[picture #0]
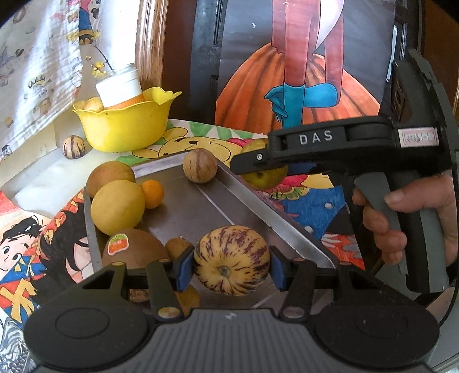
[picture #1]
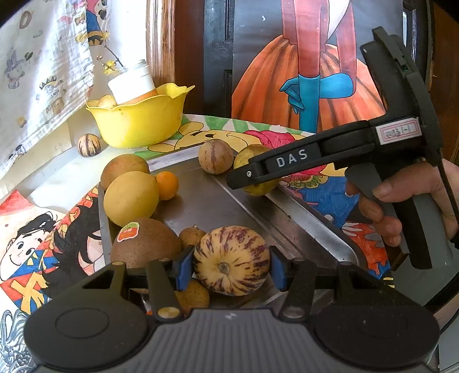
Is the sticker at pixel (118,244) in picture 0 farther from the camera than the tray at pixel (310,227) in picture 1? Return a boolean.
False
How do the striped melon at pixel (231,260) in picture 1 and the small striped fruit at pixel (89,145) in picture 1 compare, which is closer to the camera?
striped melon
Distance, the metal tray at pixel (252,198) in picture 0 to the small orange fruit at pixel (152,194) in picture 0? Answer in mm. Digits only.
120
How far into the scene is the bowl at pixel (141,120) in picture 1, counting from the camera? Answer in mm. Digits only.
309
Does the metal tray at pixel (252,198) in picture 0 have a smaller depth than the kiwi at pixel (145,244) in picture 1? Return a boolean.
False
